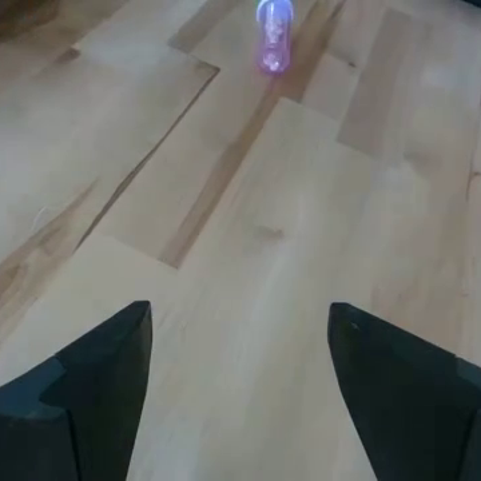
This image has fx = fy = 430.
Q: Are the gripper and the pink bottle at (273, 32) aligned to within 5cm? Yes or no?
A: No
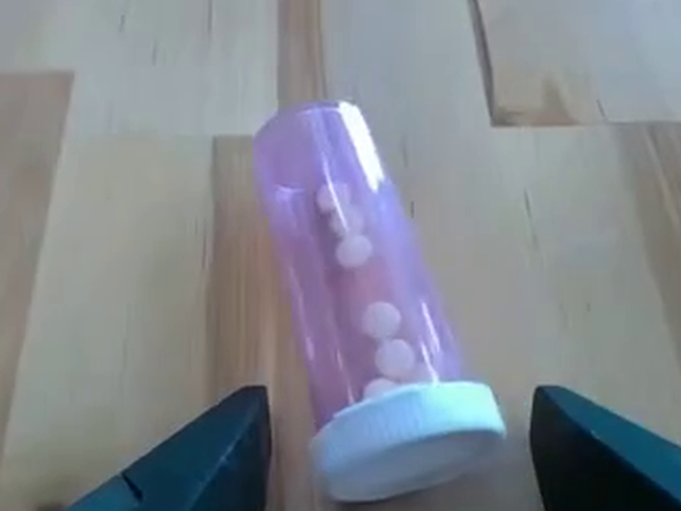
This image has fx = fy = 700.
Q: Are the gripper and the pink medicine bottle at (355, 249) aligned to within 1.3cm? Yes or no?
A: No
